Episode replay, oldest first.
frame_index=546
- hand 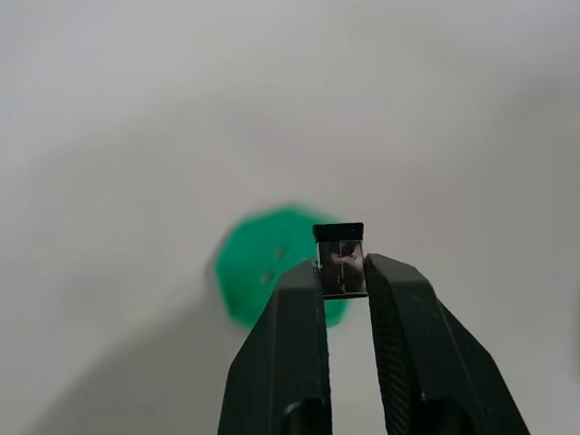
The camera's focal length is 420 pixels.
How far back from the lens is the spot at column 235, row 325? Close to 124 mm.
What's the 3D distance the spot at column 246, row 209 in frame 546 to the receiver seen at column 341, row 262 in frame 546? Roughly 57 mm in a straight line.
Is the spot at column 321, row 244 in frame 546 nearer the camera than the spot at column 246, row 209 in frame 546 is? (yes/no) Yes.
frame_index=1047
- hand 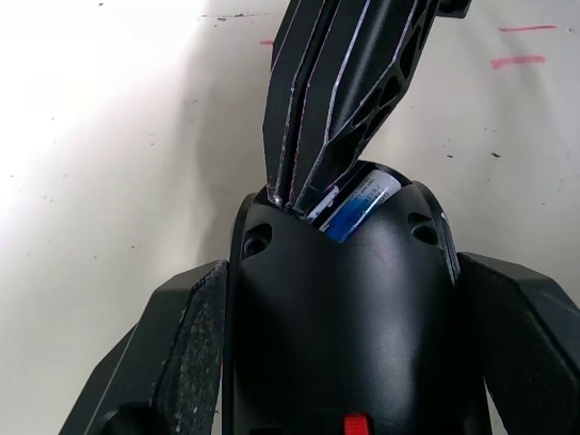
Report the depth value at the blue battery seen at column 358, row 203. Estimated at 94 mm.
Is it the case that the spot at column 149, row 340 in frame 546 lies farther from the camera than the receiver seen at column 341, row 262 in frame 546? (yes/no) Yes.
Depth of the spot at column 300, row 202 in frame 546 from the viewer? Around 149 mm.
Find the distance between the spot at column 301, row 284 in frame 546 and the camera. Approximately 85 mm.
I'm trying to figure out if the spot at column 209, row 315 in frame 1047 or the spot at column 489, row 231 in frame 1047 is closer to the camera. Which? Looks like the spot at column 209, row 315 in frame 1047.
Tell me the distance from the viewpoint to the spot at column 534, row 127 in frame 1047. Estimated at 140 mm.
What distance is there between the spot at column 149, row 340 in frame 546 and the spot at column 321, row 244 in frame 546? Estimated: 61 mm.
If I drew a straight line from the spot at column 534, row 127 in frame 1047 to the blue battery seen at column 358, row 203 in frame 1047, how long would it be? approx 87 mm
